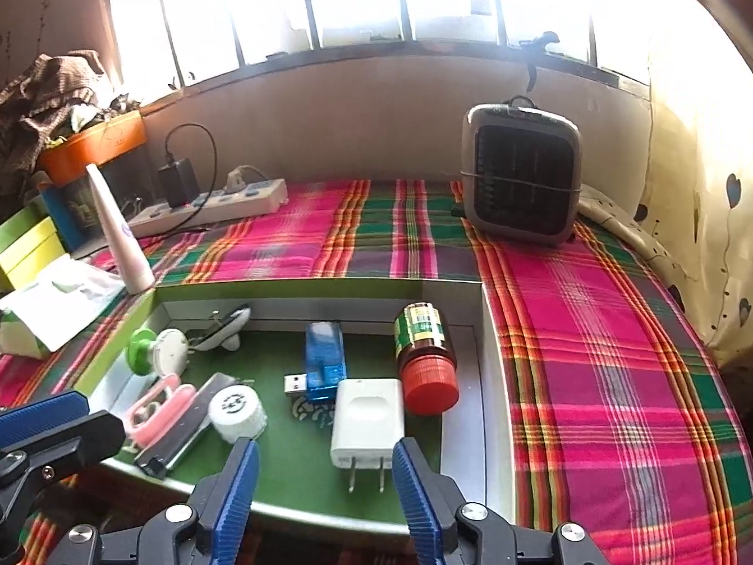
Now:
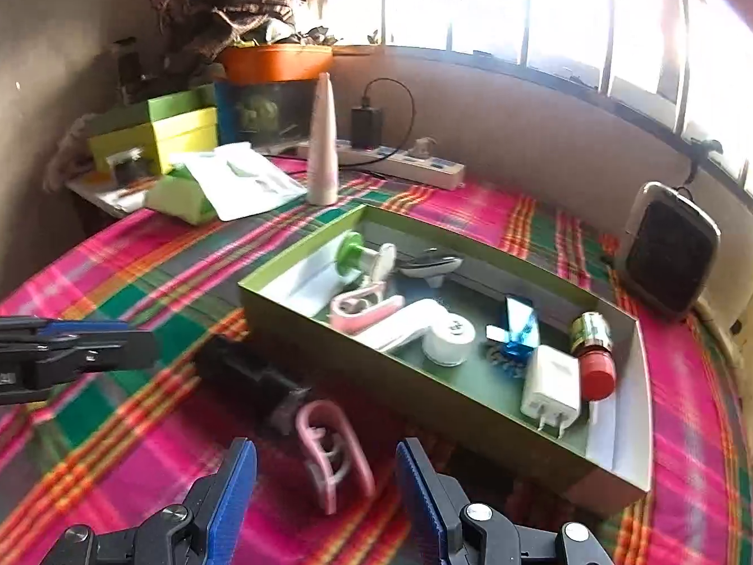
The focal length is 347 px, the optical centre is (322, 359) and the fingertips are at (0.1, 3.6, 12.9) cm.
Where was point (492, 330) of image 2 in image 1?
[289, 381]
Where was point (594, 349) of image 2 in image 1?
[417, 356]
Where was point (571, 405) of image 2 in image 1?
[386, 446]
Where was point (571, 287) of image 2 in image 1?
[385, 281]
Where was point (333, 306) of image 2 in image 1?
[127, 423]
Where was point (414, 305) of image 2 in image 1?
[204, 386]
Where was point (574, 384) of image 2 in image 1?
[391, 413]
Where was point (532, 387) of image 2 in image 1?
[334, 442]
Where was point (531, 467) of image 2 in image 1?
[350, 539]
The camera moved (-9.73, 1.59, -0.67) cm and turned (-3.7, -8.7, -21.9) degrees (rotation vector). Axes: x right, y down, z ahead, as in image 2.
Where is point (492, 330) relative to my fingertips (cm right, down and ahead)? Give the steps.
Same point in image 1: (289, 381)
Lens distortion: too large to triangulate
Estimated depth ≈ 20.0 cm
Right of the camera ≈ 10.7 cm
Down from the camera ≈ -1.8 cm
From the fingertips = (right, down, depth) − fingertips = (10.7, -1.8, 20.0) − (0.1, 3.6, 12.9) = (10.6, -5.4, 7.1) cm
Would the fingertips close on that exact spot? no
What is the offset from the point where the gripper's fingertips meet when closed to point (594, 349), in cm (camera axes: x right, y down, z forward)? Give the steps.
Same point in image 1: (417, 356)
Lens distortion: too large to triangulate
Estimated depth ≈ 16.5 cm
Right of the camera ≈ 16.8 cm
Down from the camera ≈ -0.6 cm
From the fingertips = (right, down, depth) − fingertips = (16.8, -0.6, 16.5) − (0.1, 3.6, 12.9) = (16.7, -4.2, 3.6) cm
Would the fingertips close on that exact spot? no
